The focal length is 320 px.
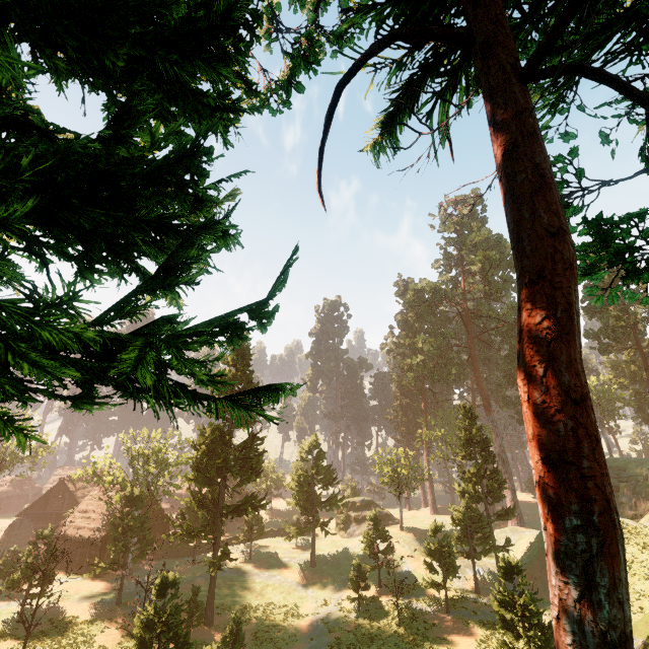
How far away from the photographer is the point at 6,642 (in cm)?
2175

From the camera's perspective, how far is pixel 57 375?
61.8 inches

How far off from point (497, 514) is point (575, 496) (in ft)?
122

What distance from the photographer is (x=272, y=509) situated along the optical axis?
61812 mm

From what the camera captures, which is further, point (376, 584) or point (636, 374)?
point (636, 374)

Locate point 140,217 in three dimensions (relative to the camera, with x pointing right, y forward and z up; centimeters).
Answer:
(-227, 400, 132)

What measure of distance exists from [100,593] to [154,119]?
40.0 metres

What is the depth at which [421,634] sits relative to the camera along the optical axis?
882 inches

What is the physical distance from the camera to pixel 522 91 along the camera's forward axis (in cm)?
418

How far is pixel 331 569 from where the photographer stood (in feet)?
117

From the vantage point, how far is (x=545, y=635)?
54.3 ft

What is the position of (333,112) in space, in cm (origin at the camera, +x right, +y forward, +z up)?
(16, 606, 397)

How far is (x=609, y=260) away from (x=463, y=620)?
30953mm

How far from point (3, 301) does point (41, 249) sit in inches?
126

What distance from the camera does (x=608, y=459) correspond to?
4503 centimetres

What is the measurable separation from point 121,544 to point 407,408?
1939 inches

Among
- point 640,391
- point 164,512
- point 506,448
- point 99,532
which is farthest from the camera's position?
point 506,448

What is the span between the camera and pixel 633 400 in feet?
170

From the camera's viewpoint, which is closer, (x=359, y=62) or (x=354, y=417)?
(x=359, y=62)

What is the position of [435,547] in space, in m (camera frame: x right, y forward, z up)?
(9.04, 26.41, -18.11)

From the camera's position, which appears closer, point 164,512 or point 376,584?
point 376,584

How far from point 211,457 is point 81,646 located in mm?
13627

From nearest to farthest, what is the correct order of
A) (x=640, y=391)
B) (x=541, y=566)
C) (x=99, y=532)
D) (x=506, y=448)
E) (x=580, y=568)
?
1. (x=580, y=568)
2. (x=541, y=566)
3. (x=99, y=532)
4. (x=640, y=391)
5. (x=506, y=448)
